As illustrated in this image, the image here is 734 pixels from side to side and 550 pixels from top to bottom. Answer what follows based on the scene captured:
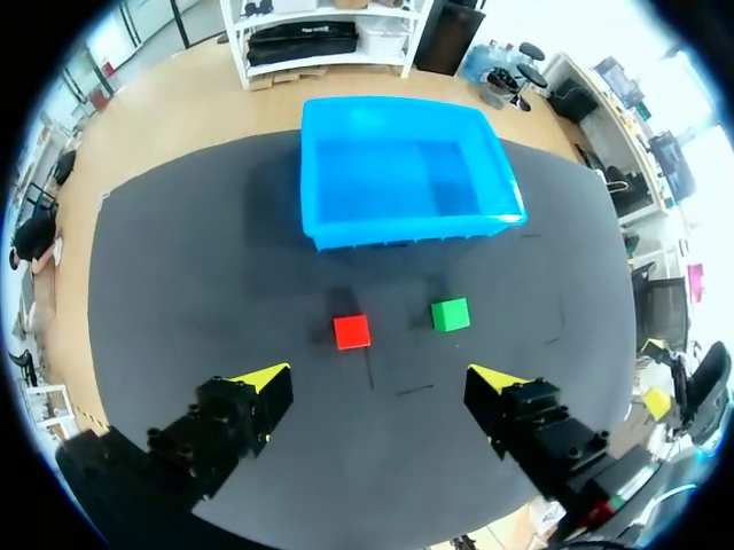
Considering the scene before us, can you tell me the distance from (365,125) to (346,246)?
15.5 centimetres

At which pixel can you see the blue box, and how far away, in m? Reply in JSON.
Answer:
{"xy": [401, 170], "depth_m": 0.278}

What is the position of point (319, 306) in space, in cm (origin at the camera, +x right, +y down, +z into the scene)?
(-6.0, 2.7, 24.2)

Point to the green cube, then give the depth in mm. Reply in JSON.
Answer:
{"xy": [450, 313], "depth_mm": 232}

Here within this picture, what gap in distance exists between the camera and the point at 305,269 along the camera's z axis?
0.25 meters

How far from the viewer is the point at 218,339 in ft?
0.70

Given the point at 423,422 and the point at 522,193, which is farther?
the point at 522,193

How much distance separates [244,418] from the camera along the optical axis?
62 millimetres

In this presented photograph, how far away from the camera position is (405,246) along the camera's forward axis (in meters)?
0.27

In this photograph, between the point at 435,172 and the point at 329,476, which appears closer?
the point at 329,476

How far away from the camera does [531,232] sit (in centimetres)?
30.4

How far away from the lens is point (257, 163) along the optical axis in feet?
0.85

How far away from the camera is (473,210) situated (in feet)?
0.94

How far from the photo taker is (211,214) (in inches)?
9.37

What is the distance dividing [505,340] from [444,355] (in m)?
0.09

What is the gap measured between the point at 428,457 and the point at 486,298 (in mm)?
210

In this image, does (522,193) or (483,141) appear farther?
(522,193)

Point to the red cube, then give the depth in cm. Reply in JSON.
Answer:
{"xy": [352, 332], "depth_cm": 21.7}

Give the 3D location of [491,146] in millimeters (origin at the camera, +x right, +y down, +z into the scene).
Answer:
(139, -164, 238)

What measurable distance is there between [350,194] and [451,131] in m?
0.17
